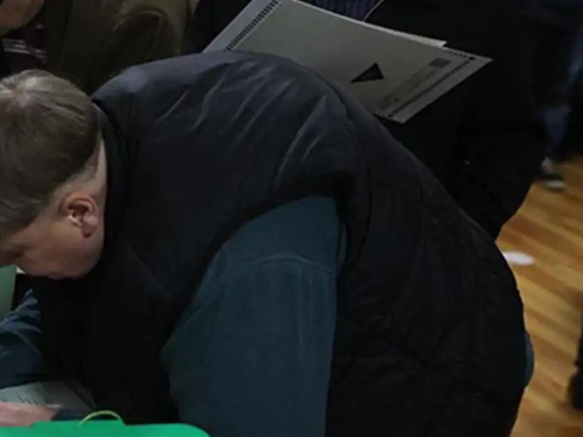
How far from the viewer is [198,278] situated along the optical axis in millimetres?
933

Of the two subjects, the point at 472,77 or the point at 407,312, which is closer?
the point at 407,312

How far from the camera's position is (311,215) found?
97cm

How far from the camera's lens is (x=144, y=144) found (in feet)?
3.27

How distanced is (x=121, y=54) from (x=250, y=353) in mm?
991

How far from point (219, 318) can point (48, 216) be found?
18 centimetres

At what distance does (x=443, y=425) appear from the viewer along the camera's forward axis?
1.19 meters

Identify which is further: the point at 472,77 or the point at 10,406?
the point at 472,77

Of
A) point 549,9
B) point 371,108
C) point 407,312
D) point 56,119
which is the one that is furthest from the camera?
point 549,9

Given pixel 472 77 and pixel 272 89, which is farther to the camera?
pixel 472 77

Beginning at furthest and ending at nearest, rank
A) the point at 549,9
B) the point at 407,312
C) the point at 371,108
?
the point at 549,9
the point at 371,108
the point at 407,312

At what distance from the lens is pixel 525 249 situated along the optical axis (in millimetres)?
3959

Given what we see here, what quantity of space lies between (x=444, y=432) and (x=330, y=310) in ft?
1.03

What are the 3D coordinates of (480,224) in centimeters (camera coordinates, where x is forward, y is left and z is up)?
(161, -28, -1)

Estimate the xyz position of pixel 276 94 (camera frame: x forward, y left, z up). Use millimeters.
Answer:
(1015, 14, 117)

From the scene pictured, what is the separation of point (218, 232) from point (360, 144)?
183mm

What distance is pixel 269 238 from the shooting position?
934 millimetres

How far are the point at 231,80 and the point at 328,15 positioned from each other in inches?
12.3

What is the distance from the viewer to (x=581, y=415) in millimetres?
2846

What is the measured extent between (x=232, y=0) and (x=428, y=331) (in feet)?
2.34

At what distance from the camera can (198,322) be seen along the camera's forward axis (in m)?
0.92

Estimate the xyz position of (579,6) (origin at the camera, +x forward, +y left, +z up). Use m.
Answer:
(4.58, -1.21, 0.89)

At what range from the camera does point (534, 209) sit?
4.43 meters
